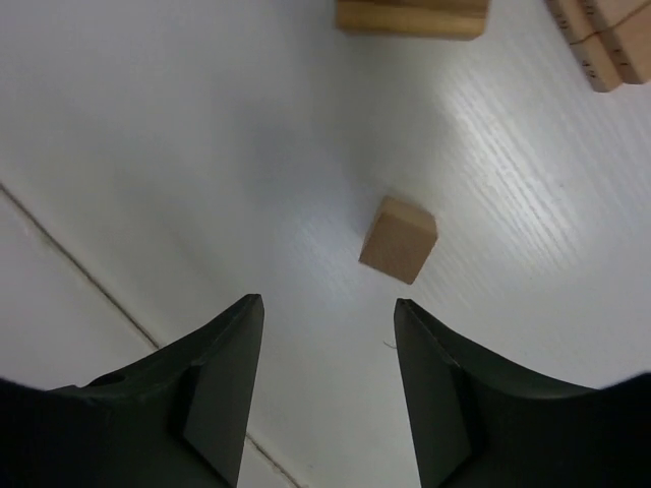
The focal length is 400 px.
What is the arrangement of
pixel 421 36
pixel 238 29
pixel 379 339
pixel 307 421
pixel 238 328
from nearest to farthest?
1. pixel 238 328
2. pixel 421 36
3. pixel 238 29
4. pixel 379 339
5. pixel 307 421

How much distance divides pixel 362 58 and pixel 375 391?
7.96 inches

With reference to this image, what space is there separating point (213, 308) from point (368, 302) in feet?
0.338

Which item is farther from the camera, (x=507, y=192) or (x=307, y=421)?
(x=307, y=421)

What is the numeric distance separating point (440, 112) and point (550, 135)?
0.053m

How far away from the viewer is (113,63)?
0.211 m

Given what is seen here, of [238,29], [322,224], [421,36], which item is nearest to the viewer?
[421,36]

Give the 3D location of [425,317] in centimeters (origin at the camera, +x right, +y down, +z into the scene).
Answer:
(2.7, 2.0, 11.8)

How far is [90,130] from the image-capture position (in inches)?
9.02

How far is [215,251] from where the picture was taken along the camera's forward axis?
0.808ft

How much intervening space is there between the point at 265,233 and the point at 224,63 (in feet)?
0.304

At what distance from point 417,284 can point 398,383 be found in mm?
74

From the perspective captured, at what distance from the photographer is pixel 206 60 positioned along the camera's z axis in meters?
0.203

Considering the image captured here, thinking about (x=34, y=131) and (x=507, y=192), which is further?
(x=34, y=131)

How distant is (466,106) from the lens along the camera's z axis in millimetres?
190

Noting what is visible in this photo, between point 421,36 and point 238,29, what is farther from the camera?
point 238,29

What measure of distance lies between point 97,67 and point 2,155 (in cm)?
9.2

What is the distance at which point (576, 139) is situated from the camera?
0.187 meters

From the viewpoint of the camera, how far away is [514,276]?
0.218 m

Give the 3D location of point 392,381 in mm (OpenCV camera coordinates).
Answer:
(39, 87, 261)

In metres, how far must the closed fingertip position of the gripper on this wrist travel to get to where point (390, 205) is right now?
0.073

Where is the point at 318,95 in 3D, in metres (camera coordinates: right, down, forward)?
(-0.007, -0.077, 0.200)

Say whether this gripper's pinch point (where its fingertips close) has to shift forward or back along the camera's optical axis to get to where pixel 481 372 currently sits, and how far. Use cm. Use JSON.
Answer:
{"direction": "back", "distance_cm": 7.0}

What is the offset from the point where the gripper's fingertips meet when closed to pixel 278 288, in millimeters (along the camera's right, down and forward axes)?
(-31, 3, 99)

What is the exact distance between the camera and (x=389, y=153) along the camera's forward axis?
0.673ft

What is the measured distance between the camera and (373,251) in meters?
0.196

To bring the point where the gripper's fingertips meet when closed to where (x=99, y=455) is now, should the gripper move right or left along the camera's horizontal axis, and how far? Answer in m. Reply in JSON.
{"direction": "left", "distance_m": 0.028}
